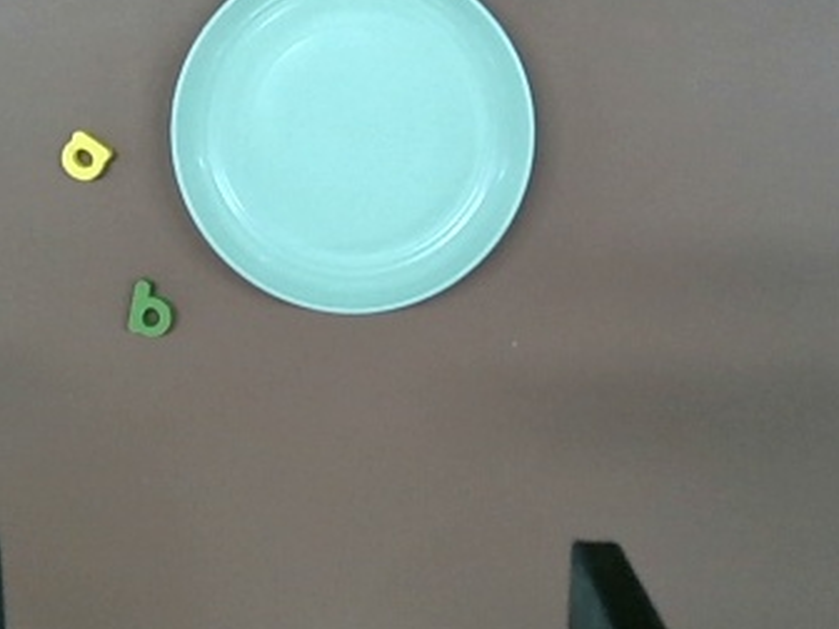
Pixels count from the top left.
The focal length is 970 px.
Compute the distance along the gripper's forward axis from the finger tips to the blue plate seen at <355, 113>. About 15.4 in.
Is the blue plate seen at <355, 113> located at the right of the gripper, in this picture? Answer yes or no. Yes.
